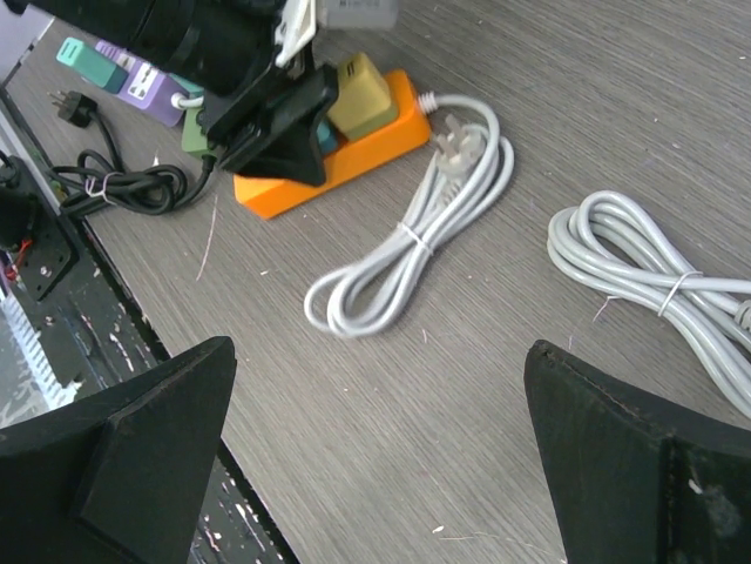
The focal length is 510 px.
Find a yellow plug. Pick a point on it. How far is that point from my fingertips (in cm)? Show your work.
Where the fingertips would meet: at (375, 350), depth ≈ 14.9 cm
Yellow plug: at (362, 112), depth ≈ 33.8 cm
Ahead = object depth − fingertip depth = 33.8 − 14.9 = 18.9 cm
Right of the fingertips ≈ -1.3 cm
Down from the fingertips ≈ -13.5 cm
Total distance = √(ahead² + right² + down²) = √(18.9² + (-1.3)² + (-13.5)²) = 23.3 cm
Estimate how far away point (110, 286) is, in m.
0.491
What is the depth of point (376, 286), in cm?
37.6
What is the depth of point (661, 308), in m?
0.268
